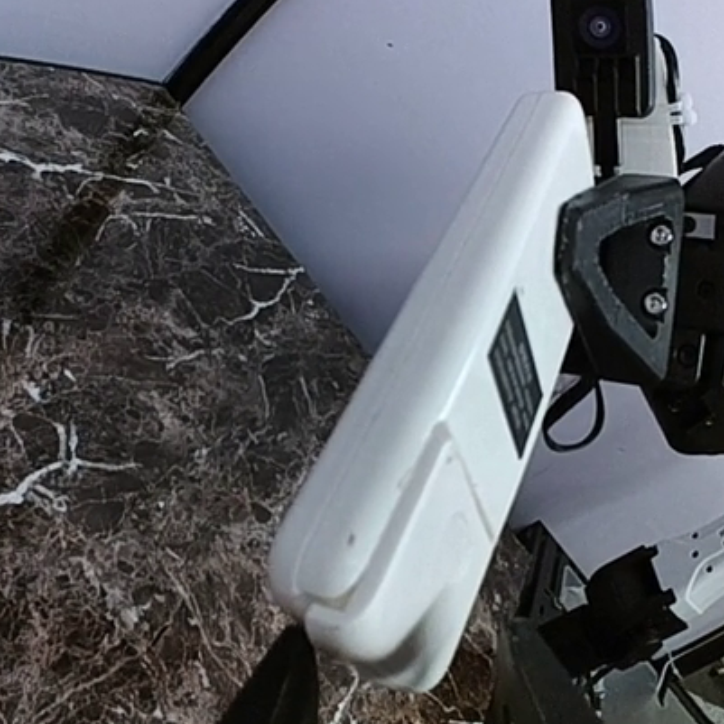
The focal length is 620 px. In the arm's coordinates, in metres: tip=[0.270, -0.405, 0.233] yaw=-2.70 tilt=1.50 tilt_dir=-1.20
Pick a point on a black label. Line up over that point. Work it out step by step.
Black label: at (513, 371)
Going straight down, the gripper lands at: (407, 648)
Gap right in the image ~ -0.005 m, ignoring height (the point only appears right of the landing spot because of the viewpoint)
Gap up in the image ~ 0.043 m
Image right, in the arm's axes = (cos(yaw), sin(yaw)) = (cos(-2.70), sin(-2.70)) = (-0.904, -0.427)
Image up, in the arm's axes = (-sin(yaw), cos(yaw)) = (0.427, -0.904)
Move = gap right * image right + gap up * image up = -0.005 * (-0.904, -0.427) + 0.043 * (0.427, -0.904) = (0.023, -0.037) m
Target = tip + move = (0.270, -0.405) + (0.023, -0.037) = (0.293, -0.442) m
Length of the move = sqrt(0.023**2 + (-0.037)**2) = 0.044 m
Already lined up (within 0.02 m)? 0.044 >= 0.02, so no
